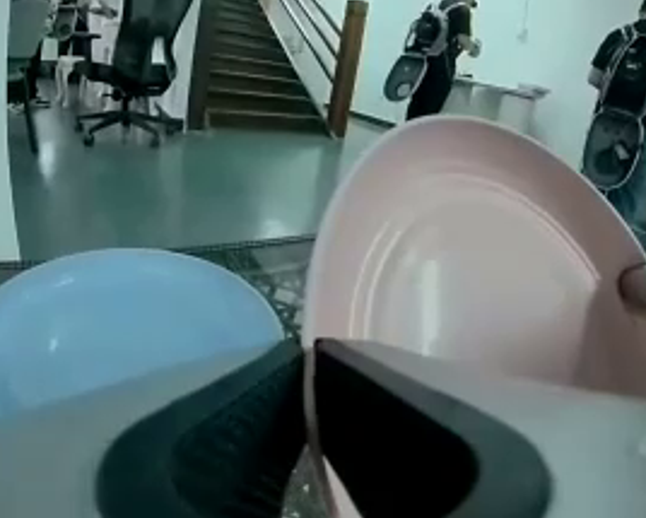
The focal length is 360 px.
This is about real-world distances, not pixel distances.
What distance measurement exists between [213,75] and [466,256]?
3.18 meters

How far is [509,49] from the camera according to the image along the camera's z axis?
284.4cm

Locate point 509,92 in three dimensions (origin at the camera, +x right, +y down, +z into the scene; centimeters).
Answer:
(152.9, -126.0, 252.4)

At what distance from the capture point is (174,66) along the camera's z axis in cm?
187.2

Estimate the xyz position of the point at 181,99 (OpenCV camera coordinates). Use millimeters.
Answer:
(-1000, -1090, 2253)

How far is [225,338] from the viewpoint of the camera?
1.055ft

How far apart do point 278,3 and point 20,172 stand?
3892 millimetres

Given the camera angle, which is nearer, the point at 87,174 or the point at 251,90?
the point at 87,174

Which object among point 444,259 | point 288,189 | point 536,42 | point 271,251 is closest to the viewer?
point 444,259

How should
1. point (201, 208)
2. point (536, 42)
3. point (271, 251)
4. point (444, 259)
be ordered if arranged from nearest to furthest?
point (444, 259) < point (271, 251) < point (201, 208) < point (536, 42)

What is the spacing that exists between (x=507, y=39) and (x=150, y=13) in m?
3.12

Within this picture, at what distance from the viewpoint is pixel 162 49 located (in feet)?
5.61

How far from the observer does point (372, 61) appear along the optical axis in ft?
13.62

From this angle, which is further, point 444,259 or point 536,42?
point 536,42

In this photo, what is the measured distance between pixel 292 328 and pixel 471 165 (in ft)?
0.87

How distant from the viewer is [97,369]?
26.8 cm

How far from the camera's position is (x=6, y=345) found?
23.1cm

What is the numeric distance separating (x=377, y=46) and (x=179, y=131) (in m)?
3.03

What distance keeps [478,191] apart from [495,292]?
0.05m

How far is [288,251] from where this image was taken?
1.609ft

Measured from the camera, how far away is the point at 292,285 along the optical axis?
436mm

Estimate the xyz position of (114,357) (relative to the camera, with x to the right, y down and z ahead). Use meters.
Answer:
(-0.171, 0.090, 0.283)

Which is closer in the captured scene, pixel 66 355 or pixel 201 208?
pixel 66 355
